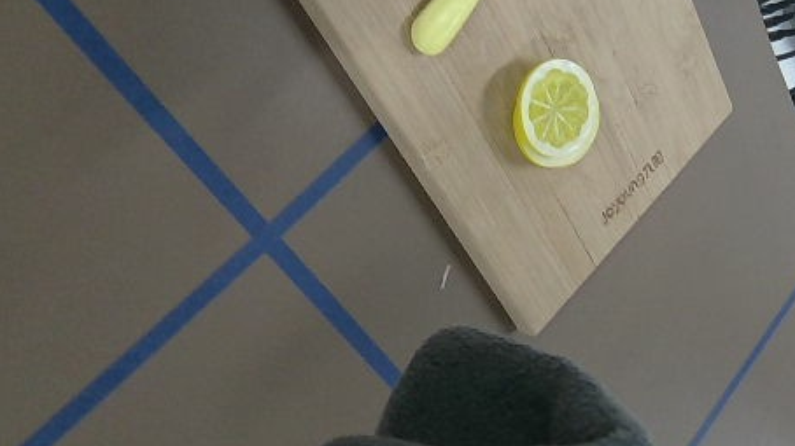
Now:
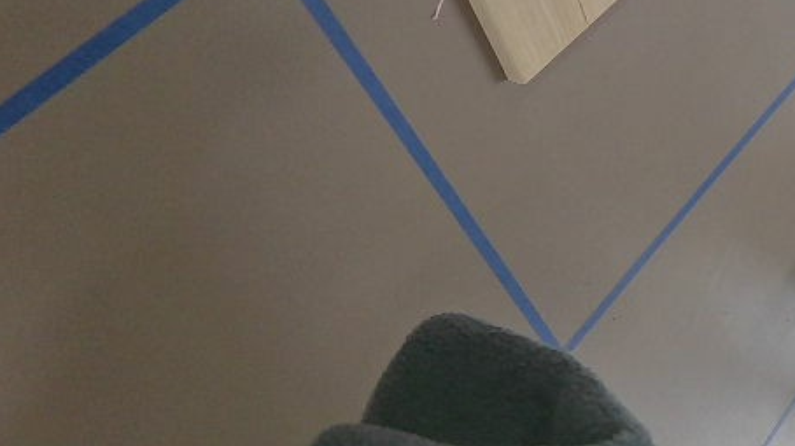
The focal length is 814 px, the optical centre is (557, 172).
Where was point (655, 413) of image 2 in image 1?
out of view
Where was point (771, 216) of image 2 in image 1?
out of view
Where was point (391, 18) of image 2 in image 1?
[398, 296]
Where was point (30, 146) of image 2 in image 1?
out of view
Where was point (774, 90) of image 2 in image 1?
[790, 284]
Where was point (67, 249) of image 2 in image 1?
out of view
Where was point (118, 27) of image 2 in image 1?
[126, 361]
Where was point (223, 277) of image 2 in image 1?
out of view
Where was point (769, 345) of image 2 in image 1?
out of view
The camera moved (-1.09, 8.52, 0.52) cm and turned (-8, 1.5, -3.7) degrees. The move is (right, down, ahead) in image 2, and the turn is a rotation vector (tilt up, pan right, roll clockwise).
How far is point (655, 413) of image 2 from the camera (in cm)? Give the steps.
In image 1: out of view, so can't triangulate
Depth by eye ≈ 76.4 cm
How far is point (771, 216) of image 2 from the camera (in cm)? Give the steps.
In image 1: out of view, so can't triangulate
Depth by eye ≈ 80.9 cm
